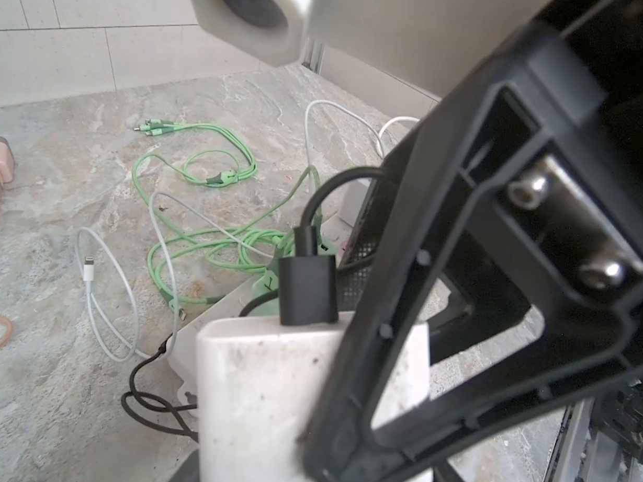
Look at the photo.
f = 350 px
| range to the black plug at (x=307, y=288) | 8.4 centimetres |
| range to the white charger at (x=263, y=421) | 7.3 centimetres |
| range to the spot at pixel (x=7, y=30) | 46.1 centimetres |
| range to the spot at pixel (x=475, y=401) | 7.0 centimetres |
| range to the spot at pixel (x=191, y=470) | 7.8 centimetres |
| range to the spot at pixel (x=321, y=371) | 7.6 centimetres |
